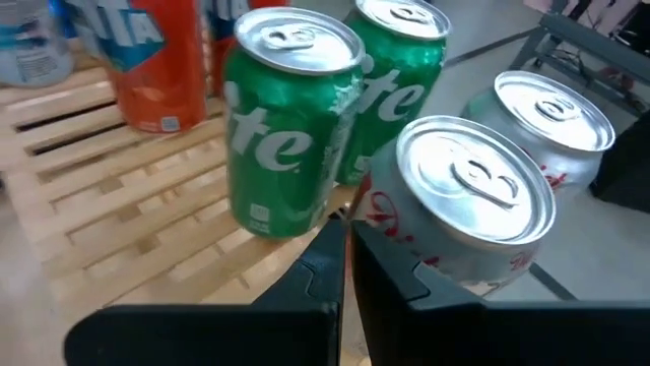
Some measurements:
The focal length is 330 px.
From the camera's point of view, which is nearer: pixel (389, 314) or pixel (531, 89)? pixel (389, 314)
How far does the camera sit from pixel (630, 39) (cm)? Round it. 212
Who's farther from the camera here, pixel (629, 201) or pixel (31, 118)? pixel (629, 201)
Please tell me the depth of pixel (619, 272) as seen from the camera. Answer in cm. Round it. 151
